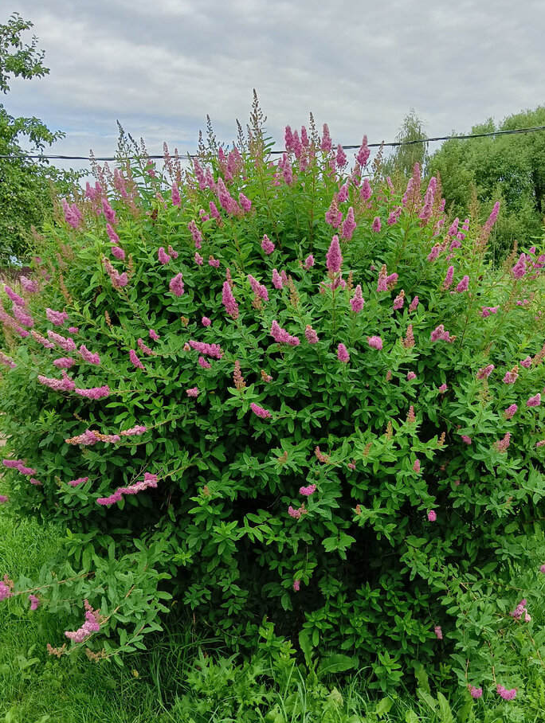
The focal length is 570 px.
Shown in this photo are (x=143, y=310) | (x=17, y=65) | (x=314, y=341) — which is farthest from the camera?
(x=17, y=65)

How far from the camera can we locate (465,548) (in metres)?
2.35

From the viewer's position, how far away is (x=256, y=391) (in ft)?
7.53

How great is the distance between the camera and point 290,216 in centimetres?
257

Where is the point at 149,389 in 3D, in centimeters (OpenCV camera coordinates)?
(-49, 11, 229)

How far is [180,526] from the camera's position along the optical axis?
8.07 feet

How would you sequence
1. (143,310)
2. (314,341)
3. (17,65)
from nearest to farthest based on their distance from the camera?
(314,341) → (143,310) → (17,65)

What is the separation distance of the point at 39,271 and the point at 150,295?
34.5 inches

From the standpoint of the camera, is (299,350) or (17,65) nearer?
(299,350)

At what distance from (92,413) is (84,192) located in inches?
55.5

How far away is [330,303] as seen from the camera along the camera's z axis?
6.99 ft

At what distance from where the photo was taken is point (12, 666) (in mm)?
2789

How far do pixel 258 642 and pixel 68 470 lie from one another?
1.11 metres

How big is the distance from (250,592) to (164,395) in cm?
100

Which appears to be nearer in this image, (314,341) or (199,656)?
(314,341)

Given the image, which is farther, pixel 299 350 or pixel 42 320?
pixel 42 320

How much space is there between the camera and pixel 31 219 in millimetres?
15738

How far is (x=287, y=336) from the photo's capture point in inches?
80.6

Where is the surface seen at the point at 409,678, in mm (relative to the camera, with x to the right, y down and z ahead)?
(635, 1476, 2557)

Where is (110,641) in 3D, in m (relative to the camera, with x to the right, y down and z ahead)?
(-0.70, 1.22, 2.45)

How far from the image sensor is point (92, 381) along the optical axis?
2.26 metres

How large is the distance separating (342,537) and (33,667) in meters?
1.79

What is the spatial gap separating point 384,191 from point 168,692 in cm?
260
